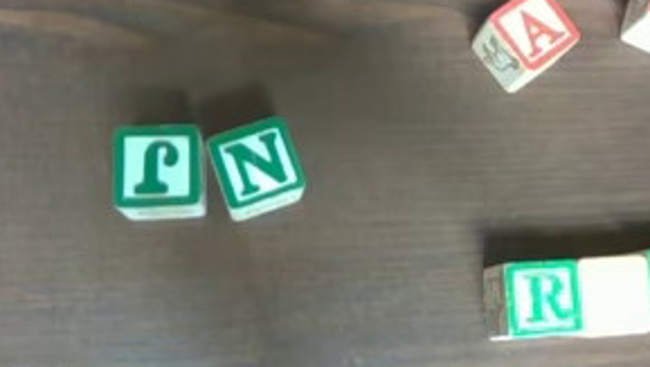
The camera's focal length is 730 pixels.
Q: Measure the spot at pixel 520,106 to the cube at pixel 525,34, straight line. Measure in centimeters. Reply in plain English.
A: Measured in 3D, the distance from the spot at pixel 520,106 to the cube at pixel 525,34 is 3.9 centimeters.
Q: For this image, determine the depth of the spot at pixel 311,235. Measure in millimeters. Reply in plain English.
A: Along the camera's viewing axis, the spot at pixel 311,235 is 301 millimeters out.
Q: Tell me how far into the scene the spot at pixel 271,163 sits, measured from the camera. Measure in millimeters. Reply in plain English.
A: The z-distance from the camera to the spot at pixel 271,163 is 274 millimeters.
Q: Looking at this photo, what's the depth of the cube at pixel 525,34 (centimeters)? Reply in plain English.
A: The cube at pixel 525,34 sits 28.9 centimeters from the camera.
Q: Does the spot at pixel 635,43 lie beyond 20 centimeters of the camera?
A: yep
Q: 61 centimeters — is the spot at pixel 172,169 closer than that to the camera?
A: yep
